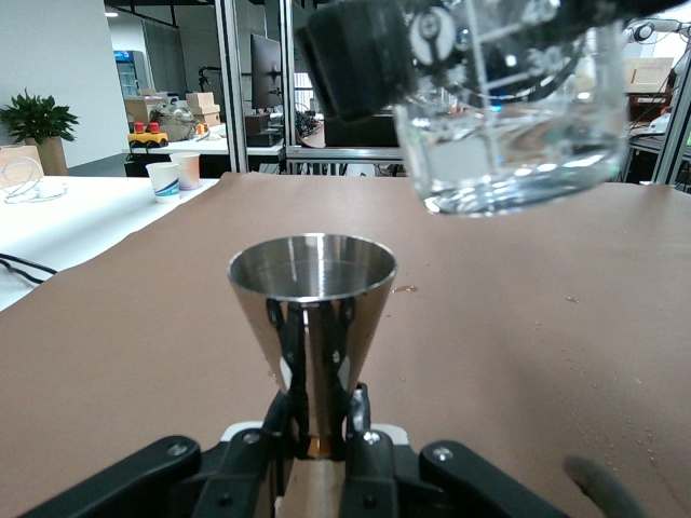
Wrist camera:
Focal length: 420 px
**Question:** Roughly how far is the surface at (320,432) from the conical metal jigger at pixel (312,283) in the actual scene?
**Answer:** roughly 1.8 inches

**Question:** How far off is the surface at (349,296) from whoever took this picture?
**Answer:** That's 3.8 inches.

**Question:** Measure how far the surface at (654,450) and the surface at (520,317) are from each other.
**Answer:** Around 7.5 inches, point to point.

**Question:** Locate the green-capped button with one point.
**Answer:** I can't tell, because I don't see any green-capped button.

